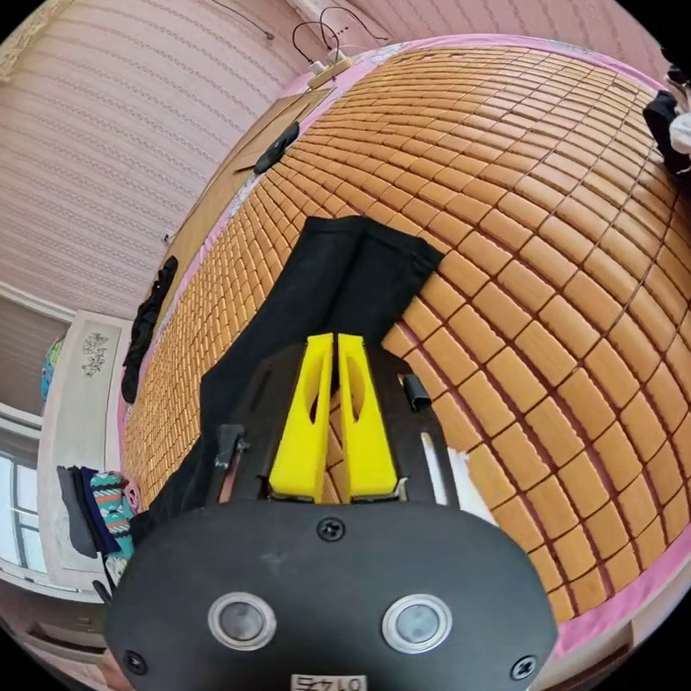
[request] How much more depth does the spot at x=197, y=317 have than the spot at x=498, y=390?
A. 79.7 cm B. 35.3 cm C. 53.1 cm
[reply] B.
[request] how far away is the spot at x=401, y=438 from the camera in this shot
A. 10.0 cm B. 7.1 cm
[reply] B.
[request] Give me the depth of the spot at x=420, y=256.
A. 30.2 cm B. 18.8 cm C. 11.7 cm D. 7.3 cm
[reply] B.
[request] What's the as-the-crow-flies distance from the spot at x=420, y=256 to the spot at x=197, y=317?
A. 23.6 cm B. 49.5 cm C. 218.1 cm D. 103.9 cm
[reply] B.
